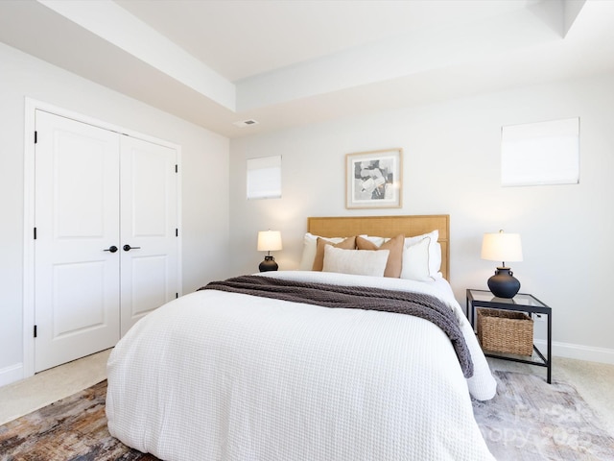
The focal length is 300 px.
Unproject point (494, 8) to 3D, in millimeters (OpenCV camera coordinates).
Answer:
(1354, -1604, 2188)

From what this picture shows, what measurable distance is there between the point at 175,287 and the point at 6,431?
192 centimetres

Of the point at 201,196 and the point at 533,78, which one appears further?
the point at 201,196

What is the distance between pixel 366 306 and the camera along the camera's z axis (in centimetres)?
149

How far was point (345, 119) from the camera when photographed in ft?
11.4

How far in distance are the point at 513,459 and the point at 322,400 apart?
108 cm

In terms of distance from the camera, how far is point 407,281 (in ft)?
6.46

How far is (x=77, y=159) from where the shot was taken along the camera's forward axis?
2.58 metres

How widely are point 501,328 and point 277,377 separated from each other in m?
2.03

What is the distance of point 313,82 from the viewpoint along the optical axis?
2.87m

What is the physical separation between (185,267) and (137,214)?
863 millimetres

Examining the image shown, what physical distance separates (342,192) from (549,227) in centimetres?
194

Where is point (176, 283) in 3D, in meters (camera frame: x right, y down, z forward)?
(-1.52, 0.62, 3.51)

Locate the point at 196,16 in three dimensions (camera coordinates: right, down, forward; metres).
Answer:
(-0.84, -1.61, 2.28)

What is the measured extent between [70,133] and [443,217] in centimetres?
342

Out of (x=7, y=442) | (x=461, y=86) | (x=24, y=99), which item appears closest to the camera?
(x=7, y=442)

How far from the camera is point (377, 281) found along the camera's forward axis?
78.0 inches

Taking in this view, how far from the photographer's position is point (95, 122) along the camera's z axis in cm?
269

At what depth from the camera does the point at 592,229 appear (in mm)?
2523

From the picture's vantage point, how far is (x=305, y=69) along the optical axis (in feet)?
9.53

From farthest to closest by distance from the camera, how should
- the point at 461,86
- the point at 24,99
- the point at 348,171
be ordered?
1. the point at 348,171
2. the point at 461,86
3. the point at 24,99

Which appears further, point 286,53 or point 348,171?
point 348,171
